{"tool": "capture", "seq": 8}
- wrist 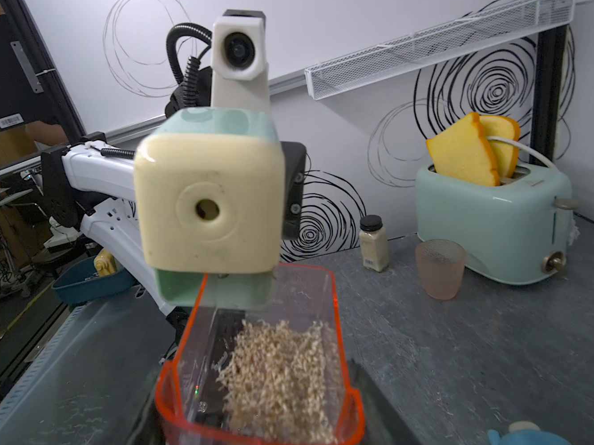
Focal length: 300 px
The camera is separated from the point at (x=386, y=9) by 0.61 m.
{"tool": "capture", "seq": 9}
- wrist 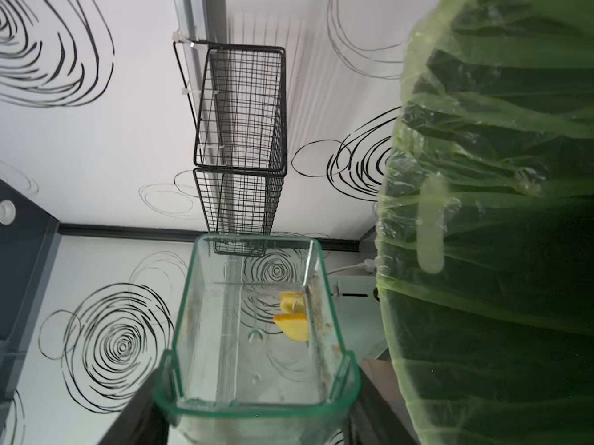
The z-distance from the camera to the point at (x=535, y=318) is 0.20 m.
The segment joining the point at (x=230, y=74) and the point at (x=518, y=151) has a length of 0.30 m.
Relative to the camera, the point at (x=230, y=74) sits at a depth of 0.36 m.
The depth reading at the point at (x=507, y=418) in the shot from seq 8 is 0.40 m.
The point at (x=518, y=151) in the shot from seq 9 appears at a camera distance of 0.20 m.
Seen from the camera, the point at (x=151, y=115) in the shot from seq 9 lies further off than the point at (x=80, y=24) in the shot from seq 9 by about 0.14 m.
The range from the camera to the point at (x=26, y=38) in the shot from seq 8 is 0.53 m.
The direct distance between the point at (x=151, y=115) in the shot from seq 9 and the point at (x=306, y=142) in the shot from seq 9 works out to 0.27 m.
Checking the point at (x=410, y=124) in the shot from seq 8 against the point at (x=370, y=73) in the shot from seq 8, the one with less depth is the point at (x=370, y=73) in the shot from seq 8.
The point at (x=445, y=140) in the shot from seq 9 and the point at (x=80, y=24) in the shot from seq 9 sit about 0.40 m from each other.
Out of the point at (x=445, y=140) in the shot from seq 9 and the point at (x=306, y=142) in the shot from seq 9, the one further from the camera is the point at (x=306, y=142) in the shot from seq 9.
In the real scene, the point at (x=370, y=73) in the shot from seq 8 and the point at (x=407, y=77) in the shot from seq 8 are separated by 0.12 m, point to point.
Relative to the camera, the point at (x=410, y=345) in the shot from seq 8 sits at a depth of 0.51 m.
